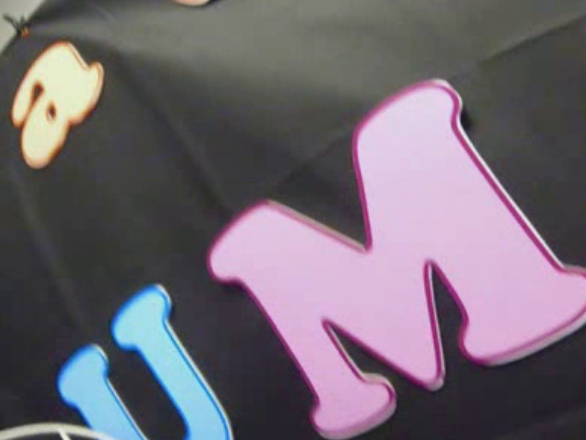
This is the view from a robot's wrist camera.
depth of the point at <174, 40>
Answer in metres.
0.616 m

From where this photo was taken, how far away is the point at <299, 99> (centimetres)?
51.8 cm

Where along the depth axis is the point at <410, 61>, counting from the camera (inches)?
18.1 in

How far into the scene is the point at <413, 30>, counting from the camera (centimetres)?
46.2 cm

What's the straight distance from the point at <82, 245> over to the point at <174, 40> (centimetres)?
36.1 cm

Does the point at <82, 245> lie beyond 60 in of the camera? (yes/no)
no

